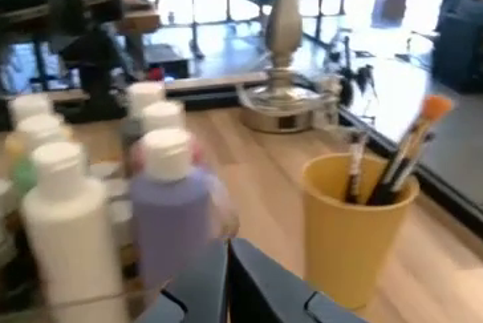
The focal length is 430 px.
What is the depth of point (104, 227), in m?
0.25
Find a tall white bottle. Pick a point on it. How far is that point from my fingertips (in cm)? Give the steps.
Where the fingertips would meet: pixel (236, 258), depth ≈ 10.9 cm
Tall white bottle: pixel (65, 204), depth ≈ 23.1 cm
Forward = object depth − fingertip depth = 23.1 − 10.9 = 12.2 cm
Right of the fingertips ≈ -8.0 cm
Down from the fingertips ≈ -0.8 cm
Distance = √(forward² + right² + down²) = √(12.2² + (-8.0)² + (-0.8)²) = 14.6 cm
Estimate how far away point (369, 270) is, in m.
0.32
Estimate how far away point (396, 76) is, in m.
3.52
